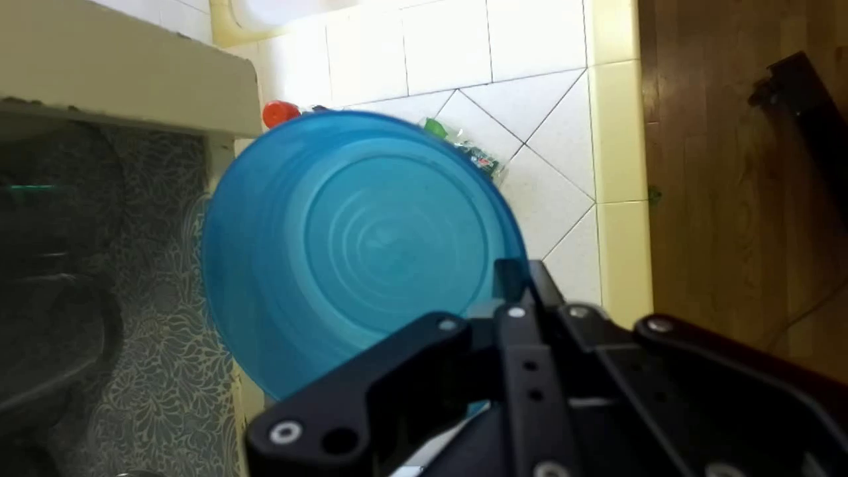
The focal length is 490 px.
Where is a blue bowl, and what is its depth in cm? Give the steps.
Pixel: (360, 227)
Endpoints: (207, 294), (481, 173)
Size in the image = sqrt((481 - 207)^2 + (294 - 173)^2) = 300 px
Actual size: about 12.1 cm
Depth = focal length * actual size / size in the image = 490 * 12.1 / 300 = 19.8 cm
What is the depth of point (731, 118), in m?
1.260
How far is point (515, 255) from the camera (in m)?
0.172
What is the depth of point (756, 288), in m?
1.291
